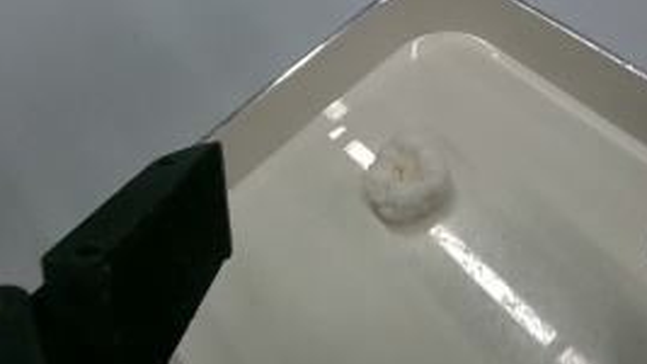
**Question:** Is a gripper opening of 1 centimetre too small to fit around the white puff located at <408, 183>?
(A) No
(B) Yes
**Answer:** B

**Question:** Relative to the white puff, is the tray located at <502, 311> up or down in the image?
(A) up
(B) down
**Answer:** B

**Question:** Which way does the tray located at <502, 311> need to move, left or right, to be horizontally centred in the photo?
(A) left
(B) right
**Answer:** A

